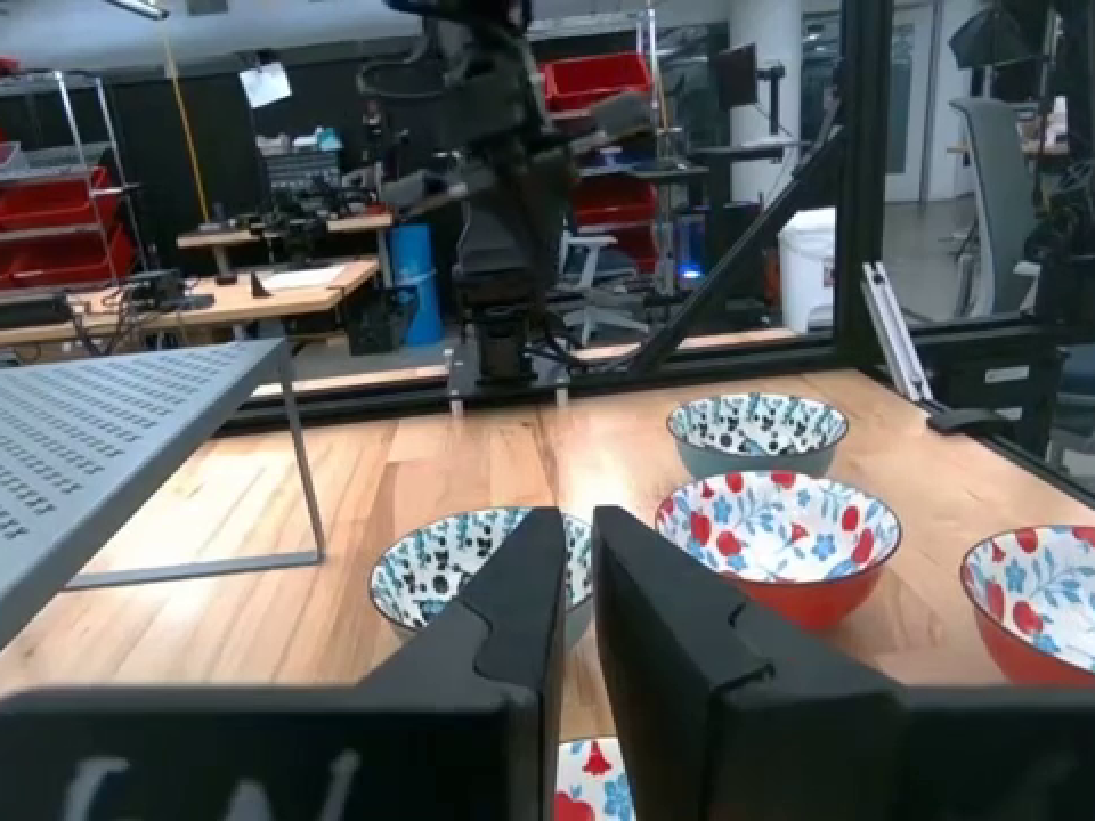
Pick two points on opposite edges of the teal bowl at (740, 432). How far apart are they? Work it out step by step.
Actual span ~ 11.3 cm
Edges: (674, 436), (847, 433)
Span in the image = sqrt((847 - 674)**2 + (436 - 433)**2) = 173 px
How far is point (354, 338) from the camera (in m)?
2.13
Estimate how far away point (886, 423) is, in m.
0.62
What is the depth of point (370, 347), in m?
2.12
